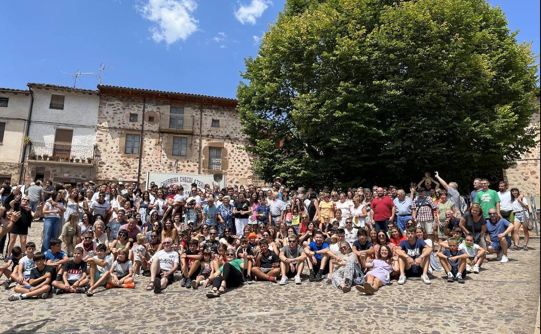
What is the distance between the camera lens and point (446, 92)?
41.0 ft

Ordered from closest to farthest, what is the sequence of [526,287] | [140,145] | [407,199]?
1. [526,287]
2. [407,199]
3. [140,145]

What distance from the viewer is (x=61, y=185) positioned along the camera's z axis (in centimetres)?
1225

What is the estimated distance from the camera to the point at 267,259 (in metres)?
7.70

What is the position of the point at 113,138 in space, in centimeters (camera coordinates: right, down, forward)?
(-1036, -188, 2359)

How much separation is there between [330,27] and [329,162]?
205 inches

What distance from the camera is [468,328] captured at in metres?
4.55

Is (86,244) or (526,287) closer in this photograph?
(526,287)

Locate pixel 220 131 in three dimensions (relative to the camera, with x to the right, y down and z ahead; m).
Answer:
(-3.53, -2.51, 25.38)

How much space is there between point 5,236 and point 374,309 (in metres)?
8.23

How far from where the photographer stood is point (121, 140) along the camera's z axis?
23688mm

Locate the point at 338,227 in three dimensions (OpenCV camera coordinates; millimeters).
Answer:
(1706, 1511, 8914)

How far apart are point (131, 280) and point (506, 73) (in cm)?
1544

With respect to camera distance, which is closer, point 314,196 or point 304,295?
point 304,295

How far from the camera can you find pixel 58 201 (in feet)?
28.7

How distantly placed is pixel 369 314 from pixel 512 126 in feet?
37.7

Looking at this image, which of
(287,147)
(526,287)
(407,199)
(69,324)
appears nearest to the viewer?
(69,324)

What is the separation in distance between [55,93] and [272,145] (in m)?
16.4

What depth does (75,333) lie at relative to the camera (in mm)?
4586

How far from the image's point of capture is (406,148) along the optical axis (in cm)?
1355

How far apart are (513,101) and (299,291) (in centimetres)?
1301

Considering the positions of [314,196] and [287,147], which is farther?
[287,147]

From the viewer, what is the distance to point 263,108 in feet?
54.5
